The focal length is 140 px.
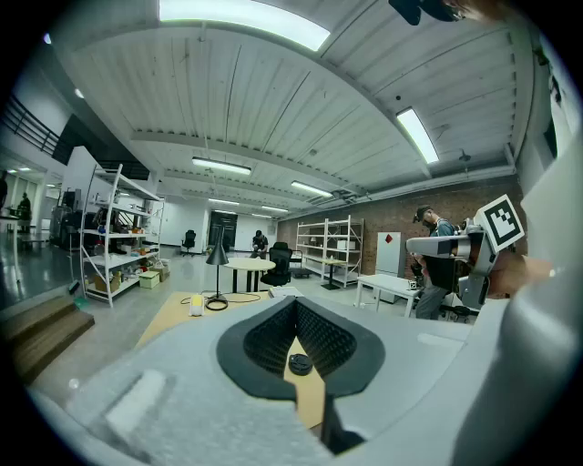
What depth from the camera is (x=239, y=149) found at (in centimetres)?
216.8

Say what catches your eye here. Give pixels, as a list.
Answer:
- lid (300, 364)
